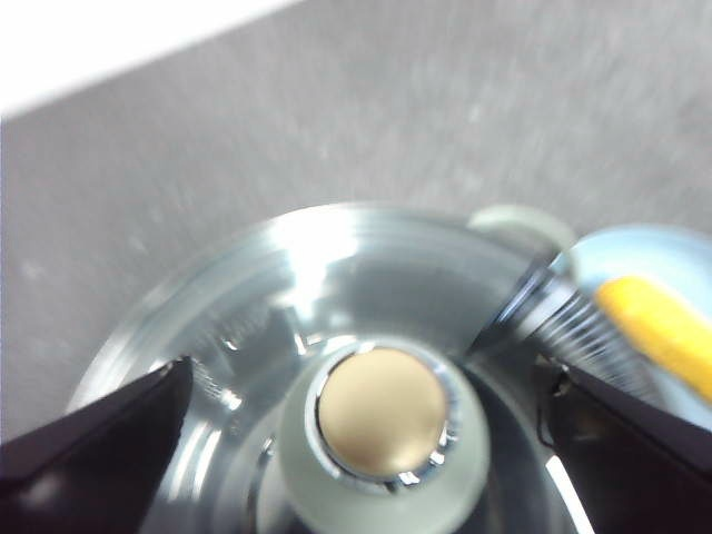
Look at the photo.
How far ahead of your fingertips is the corn, counting only the way the gripper faces? Tell me briefly.
=> Estimated 19 centimeters.
Left or right: where is the corn relative to the jaws? Tell me briefly.
=> Easy: right.
